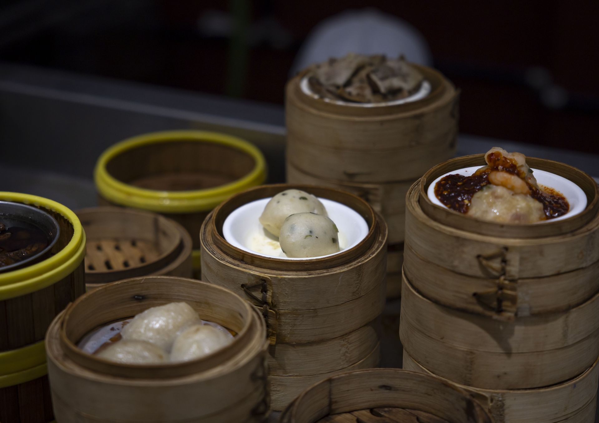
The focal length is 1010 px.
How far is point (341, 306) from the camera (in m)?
0.732
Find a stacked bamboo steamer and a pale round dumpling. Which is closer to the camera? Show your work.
Stacked bamboo steamer: pixel (371, 149), depth ≈ 84.9 cm
Pale round dumpling: pixel (160, 324), depth ≈ 66.3 cm
Compare the depths: 66.3 < 84.9
Answer: pale round dumpling
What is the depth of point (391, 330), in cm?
91.6
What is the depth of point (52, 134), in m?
1.205
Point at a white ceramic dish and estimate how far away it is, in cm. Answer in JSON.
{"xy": [542, 180], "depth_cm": 71.4}
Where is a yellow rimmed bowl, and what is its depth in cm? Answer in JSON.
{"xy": [178, 175], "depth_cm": 109.5}
